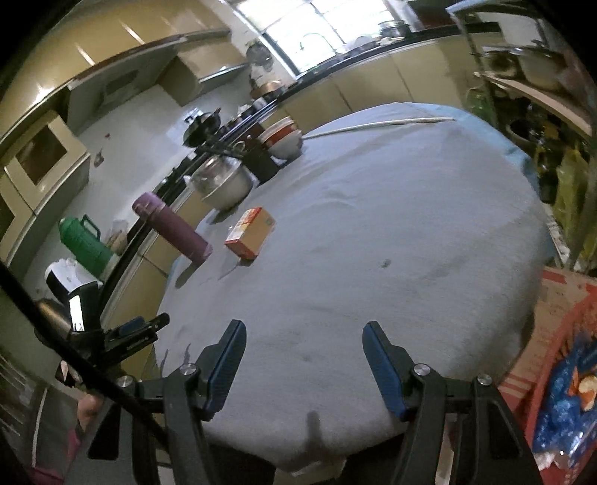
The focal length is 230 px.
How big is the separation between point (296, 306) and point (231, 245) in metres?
0.18

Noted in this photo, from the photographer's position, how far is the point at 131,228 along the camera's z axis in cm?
105.1

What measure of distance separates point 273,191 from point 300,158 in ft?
0.46

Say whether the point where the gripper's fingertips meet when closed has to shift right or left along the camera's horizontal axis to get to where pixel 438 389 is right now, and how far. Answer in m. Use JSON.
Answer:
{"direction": "right", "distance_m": 0.046}

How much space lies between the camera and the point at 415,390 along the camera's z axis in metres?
0.06

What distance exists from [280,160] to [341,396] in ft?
2.16

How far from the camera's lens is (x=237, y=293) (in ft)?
1.14

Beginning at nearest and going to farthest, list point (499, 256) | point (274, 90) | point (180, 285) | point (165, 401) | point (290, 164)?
point (165, 401)
point (499, 256)
point (180, 285)
point (290, 164)
point (274, 90)

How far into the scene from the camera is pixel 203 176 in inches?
22.61

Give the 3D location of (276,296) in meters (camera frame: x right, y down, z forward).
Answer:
(-0.032, 0.043, 0.288)

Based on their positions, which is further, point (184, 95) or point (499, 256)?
point (184, 95)

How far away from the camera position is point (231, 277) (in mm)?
390

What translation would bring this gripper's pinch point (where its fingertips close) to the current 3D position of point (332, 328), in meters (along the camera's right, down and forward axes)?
(0.028, 0.026, 0.082)

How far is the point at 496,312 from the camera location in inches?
4.86

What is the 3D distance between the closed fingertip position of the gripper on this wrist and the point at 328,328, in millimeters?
92

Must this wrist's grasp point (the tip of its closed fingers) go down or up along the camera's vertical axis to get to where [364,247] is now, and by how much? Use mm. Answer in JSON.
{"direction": "up", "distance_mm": 54}

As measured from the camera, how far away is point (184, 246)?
0.49m

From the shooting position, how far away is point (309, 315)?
0.783 feet

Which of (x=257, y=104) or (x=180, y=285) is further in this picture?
(x=257, y=104)

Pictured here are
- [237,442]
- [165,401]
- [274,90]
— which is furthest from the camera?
[274,90]

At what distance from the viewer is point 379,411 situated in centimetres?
13.7

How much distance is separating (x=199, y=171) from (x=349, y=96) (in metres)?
1.20

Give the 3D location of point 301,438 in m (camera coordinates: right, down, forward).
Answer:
(0.000, 0.149, 0.153)

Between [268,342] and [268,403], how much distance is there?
0.07 metres

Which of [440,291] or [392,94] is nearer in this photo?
[440,291]

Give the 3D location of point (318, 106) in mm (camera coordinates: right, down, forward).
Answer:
(114, -1091, 1329)

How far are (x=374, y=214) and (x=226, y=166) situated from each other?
487mm
